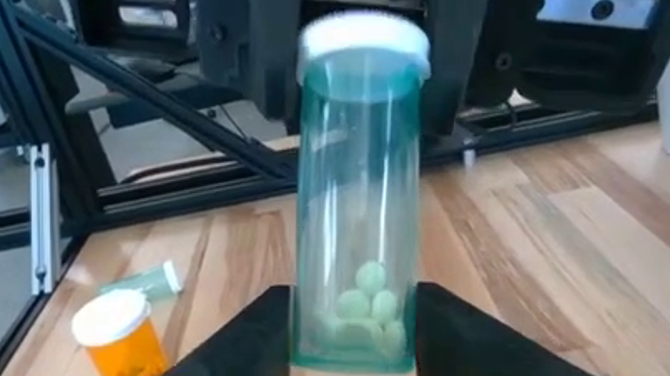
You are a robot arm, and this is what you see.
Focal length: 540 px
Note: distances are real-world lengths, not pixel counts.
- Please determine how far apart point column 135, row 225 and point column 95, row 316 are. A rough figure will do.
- 277 mm.
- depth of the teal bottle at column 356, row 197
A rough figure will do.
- 103 mm.
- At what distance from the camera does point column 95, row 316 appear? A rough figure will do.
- 314 mm.
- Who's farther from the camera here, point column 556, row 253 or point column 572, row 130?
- Point column 572, row 130.
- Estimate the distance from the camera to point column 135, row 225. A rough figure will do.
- 578 mm.
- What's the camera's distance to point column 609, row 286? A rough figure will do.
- 360 mm.
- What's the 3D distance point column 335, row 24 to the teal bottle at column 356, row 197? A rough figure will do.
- 35 mm.
